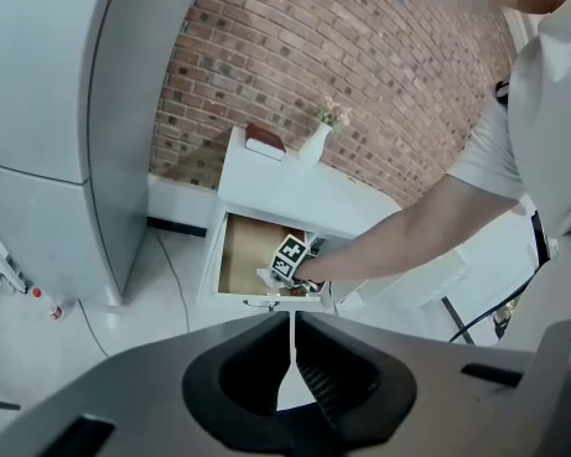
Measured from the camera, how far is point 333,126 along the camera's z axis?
0.824m

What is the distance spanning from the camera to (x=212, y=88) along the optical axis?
73.9cm

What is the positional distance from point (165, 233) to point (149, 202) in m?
0.249

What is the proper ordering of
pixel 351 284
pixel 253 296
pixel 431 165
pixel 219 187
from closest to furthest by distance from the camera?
pixel 219 187 → pixel 253 296 → pixel 351 284 → pixel 431 165

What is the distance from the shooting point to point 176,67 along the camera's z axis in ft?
2.069

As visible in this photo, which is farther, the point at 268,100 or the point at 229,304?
the point at 229,304

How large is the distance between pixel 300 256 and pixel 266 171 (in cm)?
34.7

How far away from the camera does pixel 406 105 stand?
936 millimetres

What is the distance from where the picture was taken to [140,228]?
0.982m

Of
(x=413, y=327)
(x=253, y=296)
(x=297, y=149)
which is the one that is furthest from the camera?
(x=413, y=327)

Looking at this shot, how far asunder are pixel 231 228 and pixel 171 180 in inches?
26.83

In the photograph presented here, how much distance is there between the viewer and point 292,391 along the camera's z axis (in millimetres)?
850

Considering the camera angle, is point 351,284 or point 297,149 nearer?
point 297,149

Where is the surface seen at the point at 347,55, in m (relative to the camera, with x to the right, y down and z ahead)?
(0.306, -0.889, 0.709)

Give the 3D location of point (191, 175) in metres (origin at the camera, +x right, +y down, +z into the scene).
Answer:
(-0.569, -0.317, 1.041)

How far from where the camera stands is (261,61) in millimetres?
692

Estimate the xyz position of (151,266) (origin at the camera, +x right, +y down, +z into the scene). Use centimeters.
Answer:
(-80.3, 23.4, 99.0)

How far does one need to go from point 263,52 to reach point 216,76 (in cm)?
24.6

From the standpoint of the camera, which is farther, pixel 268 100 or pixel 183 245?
pixel 183 245

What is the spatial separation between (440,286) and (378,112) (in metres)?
1.628

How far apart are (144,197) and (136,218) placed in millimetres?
140

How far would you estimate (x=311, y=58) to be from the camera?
0.711m

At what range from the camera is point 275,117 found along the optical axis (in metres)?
0.900
